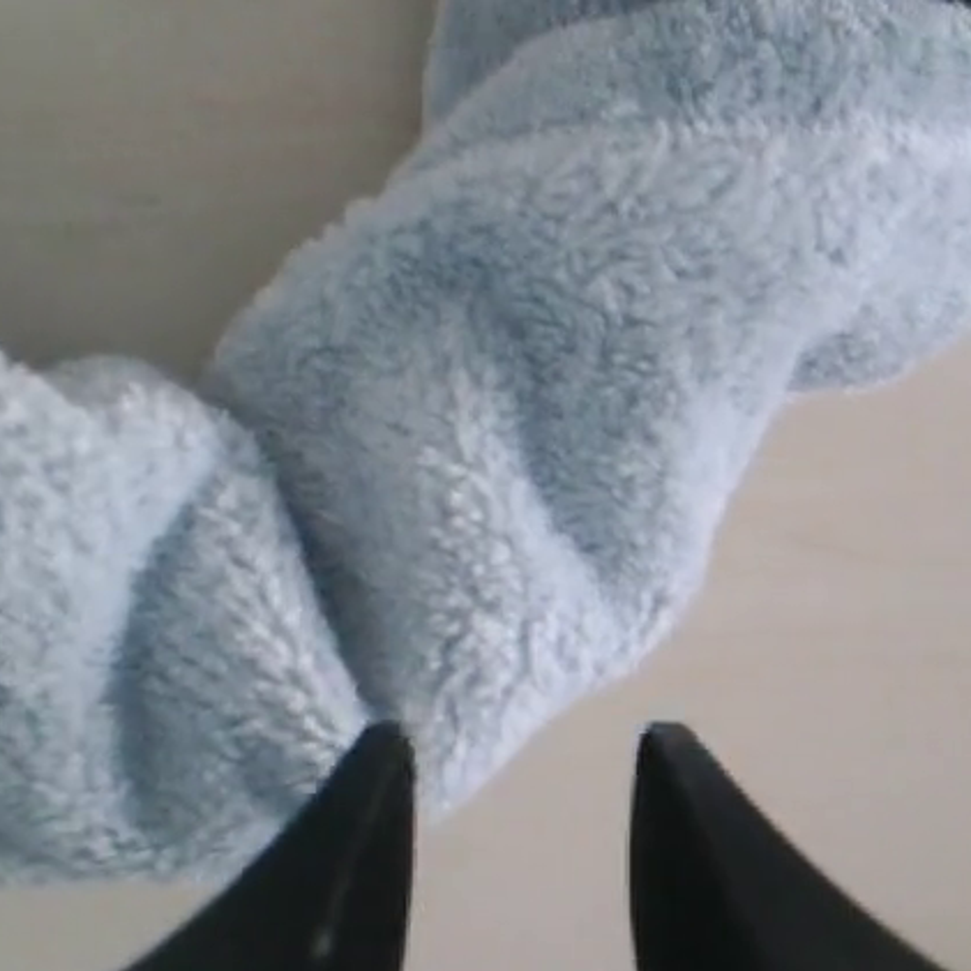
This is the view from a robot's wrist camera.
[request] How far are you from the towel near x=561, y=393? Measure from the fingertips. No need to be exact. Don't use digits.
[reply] Two inches
